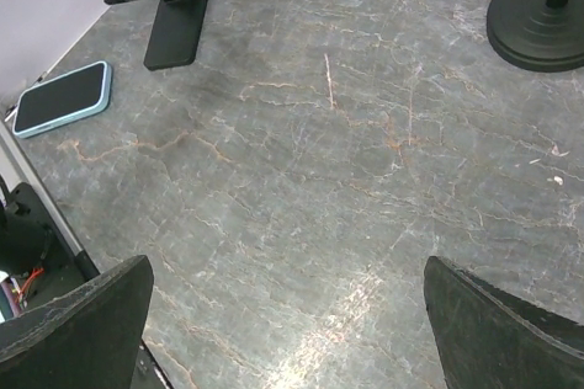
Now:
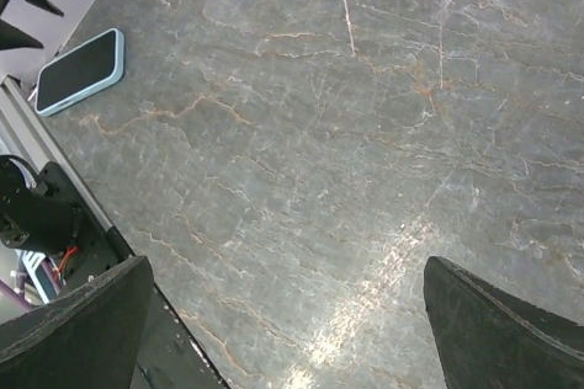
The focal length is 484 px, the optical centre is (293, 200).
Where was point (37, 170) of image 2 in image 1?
[9, 189]
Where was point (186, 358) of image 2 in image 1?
[148, 385]
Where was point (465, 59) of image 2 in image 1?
[431, 121]
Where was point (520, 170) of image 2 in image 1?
[476, 221]
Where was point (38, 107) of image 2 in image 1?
[16, 129]
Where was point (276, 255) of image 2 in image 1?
[247, 287]
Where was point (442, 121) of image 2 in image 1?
[409, 173]
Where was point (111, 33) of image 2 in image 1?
[99, 66]
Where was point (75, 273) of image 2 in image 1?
[39, 295]
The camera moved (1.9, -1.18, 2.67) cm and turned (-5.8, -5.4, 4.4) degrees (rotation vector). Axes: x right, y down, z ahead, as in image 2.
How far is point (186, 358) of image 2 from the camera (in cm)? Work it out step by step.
In image 1: (148, 385)
Lens distortion: small
Without the rotation = (148, 385) rotated by (5.8, 5.4, -4.4) degrees = (212, 336)
Disparity in x = 212 − 186 = 26 px
Pixels from centre = 212 − 293 = -81 px
Depth = (focal length × move right − pixels from centre × move ahead) / disparity = (484 × 1.9 − (-81) × 2.67) / 26 = (919.6 − (-216.27)) / 26 = 1135.87 / 26 = 43.7 cm
